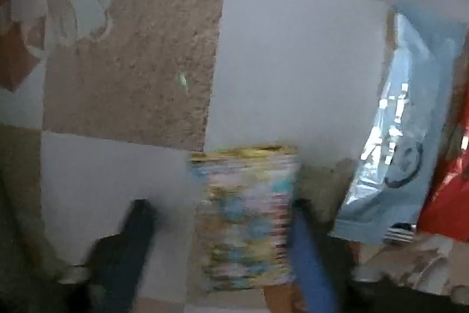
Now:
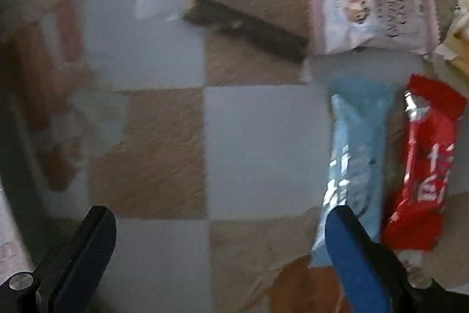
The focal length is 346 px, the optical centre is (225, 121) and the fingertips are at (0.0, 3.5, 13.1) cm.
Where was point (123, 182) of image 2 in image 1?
[93, 84]
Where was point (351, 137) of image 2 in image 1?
[413, 74]
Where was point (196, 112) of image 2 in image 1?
out of view
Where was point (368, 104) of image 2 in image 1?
[436, 39]
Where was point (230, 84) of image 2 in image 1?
out of view
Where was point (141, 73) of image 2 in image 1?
out of view
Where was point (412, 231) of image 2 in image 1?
[453, 214]
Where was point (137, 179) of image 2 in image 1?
[112, 81]
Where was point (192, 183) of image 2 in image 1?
[189, 97]
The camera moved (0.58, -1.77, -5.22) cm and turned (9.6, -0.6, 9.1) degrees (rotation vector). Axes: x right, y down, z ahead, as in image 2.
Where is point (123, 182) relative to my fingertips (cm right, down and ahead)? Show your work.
Match in image 1: (93, 84)
Lens distortion: small
Without the rotation = (93, 84) rotated by (-9.6, 0.6, -9.1) degrees = (97, 163)
Parallax in x = 97 - 123 = -26 px
Pixels from centre = 97 - 225 = -128 px
Depth = (focal length × move right - pixels from centre × move ahead) / parallax = (346 × 0.58 - (-128) × (-5.22)) / (-26) = (200.68 - 668.16) / (-26) = -467.48 / (-26) = 18.0 cm
Right of the camera ≈ -5.5 cm
Down from the camera ≈ 3.3 cm
From the fingertips = (right, down, depth) - fingertips = (-5.5, 3.3, 18.0) - (0.0, 3.5, 13.1) = (-5.5, -0.2, 4.9) cm
Is that point where the fingertips would close? no
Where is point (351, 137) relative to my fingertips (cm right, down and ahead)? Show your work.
Match in image 1: (413, 74)
Lens distortion: too large to triangulate
Depth ≈ 17.8 cm
Right of the camera ≈ 6.8 cm
Down from the camera ≈ 0.8 cm
From the fingertips = (right, down, depth) - fingertips = (6.8, 0.8, 17.8) - (0.0, 3.5, 13.1) = (6.8, -2.7, 4.7) cm
Is that point where the fingertips would close? no
